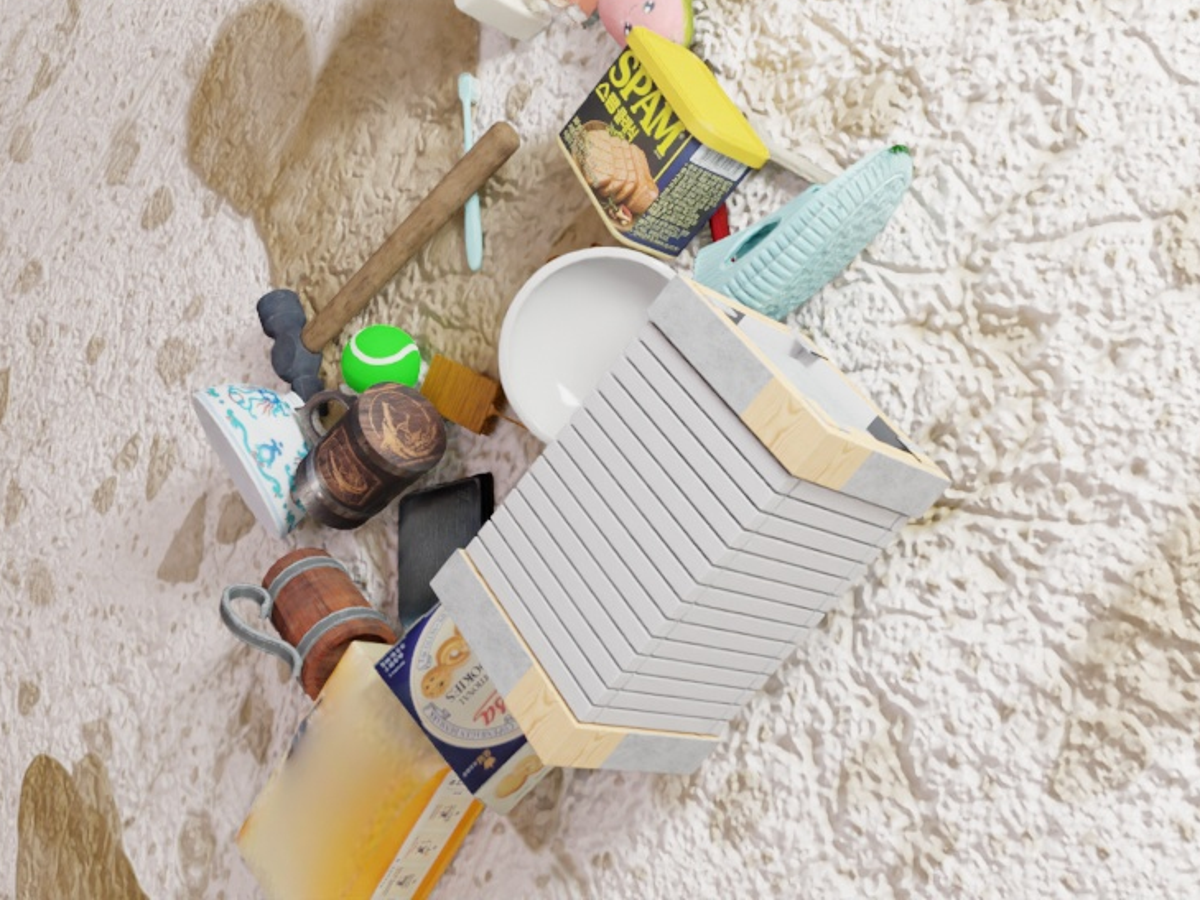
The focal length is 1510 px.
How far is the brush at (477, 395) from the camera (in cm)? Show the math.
Edge pixels: (422, 380), (522, 425)
True size parallel to the image plane ~ 8.6 cm
Apparent size = sqrt((522 - 422)**2 + (425 - 380)**2) = 110 px
Distance from the camera = focal length * true size / apparent size = 1510 * 8.6 / 110 = 118.1 cm
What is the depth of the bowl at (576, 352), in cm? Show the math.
Edge pixels: (651, 256), (519, 422)
True size parallel to the image plane ~ 15.0 cm
Apparent size = sqrt((651 - 519)**2 + (422 - 256)**2) = 212 px
Distance from the camera = focal length * true size / apparent size = 1510 * 15.0 / 212 = 106.8 cm
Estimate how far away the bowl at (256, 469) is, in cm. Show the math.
Edge pixels: (203, 389), (287, 535)
True size parallel to the image plane ~ 14.3 cm
Apparent size = sqrt((287 - 203)**2 + (535 - 389)**2) = 168 px
Distance from the camera = focal length * true size / apparent size = 1510 * 14.3 / 168 = 128.5 cm
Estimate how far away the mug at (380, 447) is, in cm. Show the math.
Edge pixels: (305, 456), (442, 455)
True size parallel to the image plane ~ 11.0 cm
Apparent size = sqrt((442 - 305)**2 + (456 - 455)**2) = 137 px
Distance from the camera = focal length * true size / apparent size = 1510 * 11.0 / 137 = 121.2 cm
